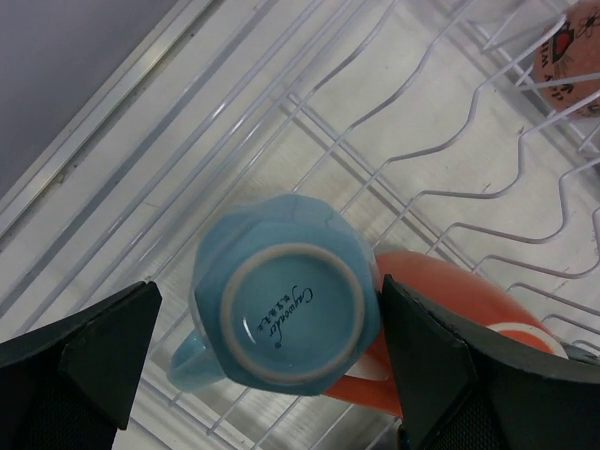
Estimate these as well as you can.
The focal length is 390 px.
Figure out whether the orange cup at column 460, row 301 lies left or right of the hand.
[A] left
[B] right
[B]
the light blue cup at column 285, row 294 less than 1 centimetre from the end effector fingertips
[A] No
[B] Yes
[A]
